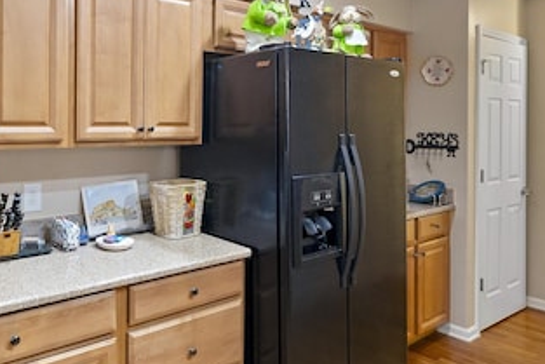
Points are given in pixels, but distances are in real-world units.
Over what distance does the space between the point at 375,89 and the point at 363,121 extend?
0.18 metres

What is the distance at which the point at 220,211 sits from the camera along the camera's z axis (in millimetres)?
2290

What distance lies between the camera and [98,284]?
157 centimetres

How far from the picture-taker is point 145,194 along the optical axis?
2.38 m

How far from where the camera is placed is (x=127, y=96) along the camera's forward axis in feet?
6.40

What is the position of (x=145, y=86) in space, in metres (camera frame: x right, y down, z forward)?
(-0.58, -0.43, 2.00)

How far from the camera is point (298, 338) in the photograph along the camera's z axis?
212cm

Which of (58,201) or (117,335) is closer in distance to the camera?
(117,335)

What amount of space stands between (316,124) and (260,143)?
253 mm

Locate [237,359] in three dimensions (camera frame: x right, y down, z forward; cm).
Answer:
(-18, 76, 213)

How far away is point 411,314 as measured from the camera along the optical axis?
3255mm

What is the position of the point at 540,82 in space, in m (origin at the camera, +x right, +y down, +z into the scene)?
(2.04, -0.82, 4.14)

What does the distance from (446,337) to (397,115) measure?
1.83 meters

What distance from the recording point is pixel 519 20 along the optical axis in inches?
161

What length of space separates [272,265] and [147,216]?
0.72 m

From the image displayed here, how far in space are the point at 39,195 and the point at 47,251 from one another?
284 mm

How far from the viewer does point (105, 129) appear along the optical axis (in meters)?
1.90

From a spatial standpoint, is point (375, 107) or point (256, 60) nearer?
point (256, 60)

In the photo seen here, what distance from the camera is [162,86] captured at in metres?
2.07

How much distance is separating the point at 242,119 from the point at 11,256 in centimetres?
115

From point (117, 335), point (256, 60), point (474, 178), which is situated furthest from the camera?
point (474, 178)

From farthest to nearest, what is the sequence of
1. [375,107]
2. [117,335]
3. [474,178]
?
1. [474,178]
2. [375,107]
3. [117,335]
